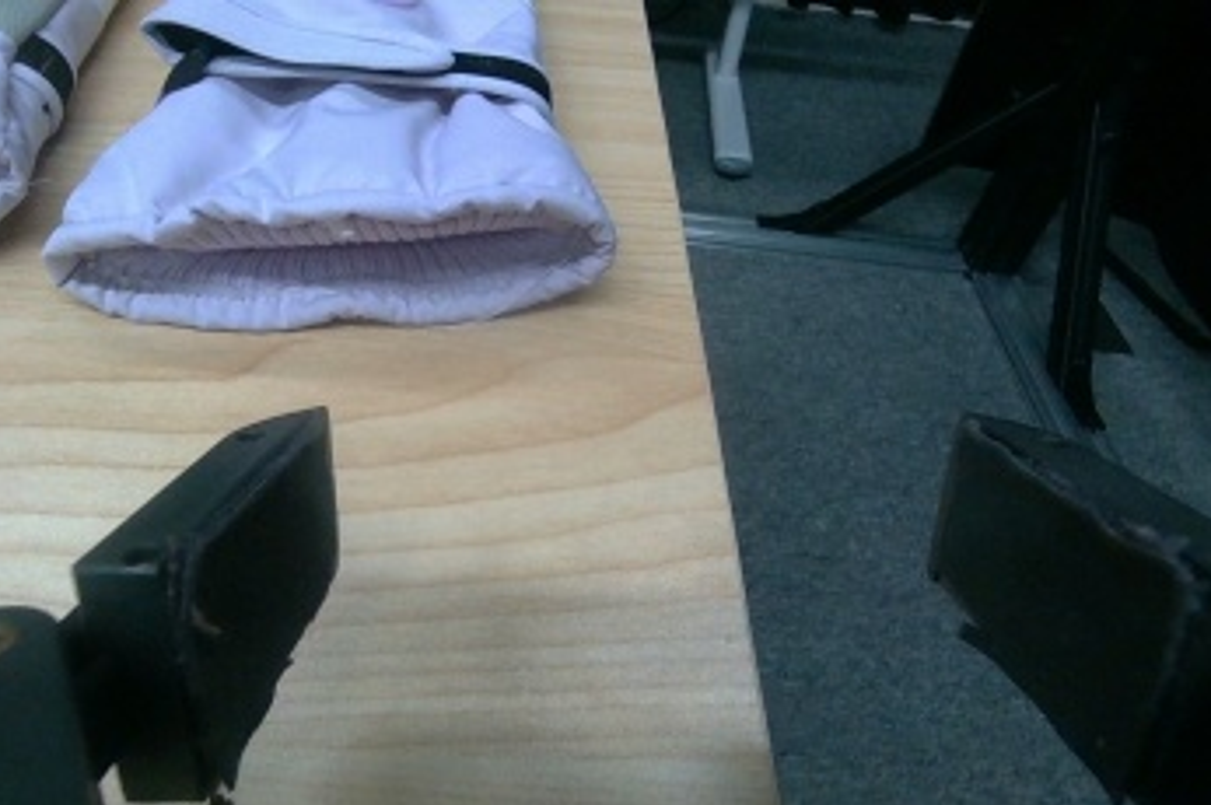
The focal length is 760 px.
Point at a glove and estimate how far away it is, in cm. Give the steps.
Position in the image: (344, 180)
Opposite edges: (99, 164), (575, 164)
Size in the image = 575 - 99 = 476 px
Real size: about 10.2 cm
Distance from the camera = focal length * real size / size in the image = 760 * 10.2 / 476 = 16.3 cm
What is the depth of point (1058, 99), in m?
1.040
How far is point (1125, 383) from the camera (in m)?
1.100
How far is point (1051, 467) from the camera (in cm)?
7.7
